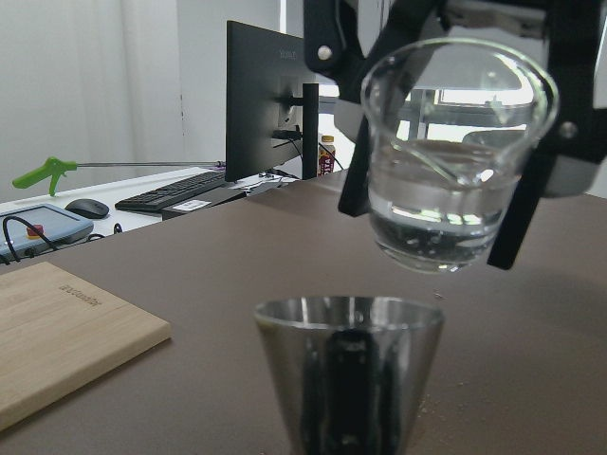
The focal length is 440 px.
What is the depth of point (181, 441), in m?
0.32
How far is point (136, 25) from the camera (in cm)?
229.0
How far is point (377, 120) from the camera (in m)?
0.13
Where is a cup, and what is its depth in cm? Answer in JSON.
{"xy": [458, 108], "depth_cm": 11.9}
